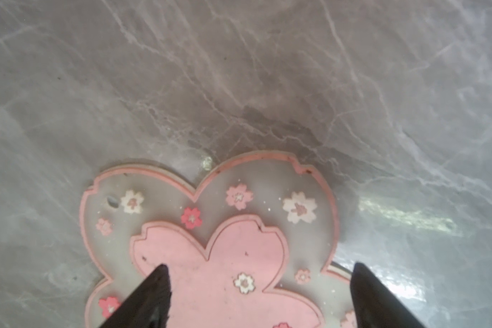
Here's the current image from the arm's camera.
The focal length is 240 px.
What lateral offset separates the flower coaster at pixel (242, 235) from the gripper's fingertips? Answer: 8 millimetres left
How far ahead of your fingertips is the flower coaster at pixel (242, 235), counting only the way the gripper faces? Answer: 19 millimetres
